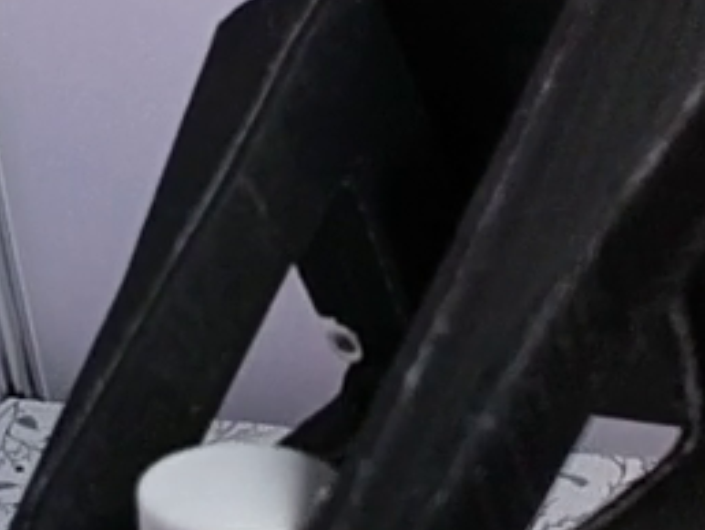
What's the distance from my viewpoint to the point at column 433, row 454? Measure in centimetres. Roughly 5.9 cm from the viewpoint.
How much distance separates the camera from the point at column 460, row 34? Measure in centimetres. Its depth is about 10.3 cm.
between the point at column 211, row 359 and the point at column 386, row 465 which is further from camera The point at column 211, row 359 is the more distant one.
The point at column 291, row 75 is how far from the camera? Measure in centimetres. Roughly 9.5 cm from the viewpoint.
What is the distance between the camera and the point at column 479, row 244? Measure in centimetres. 6.6 cm.
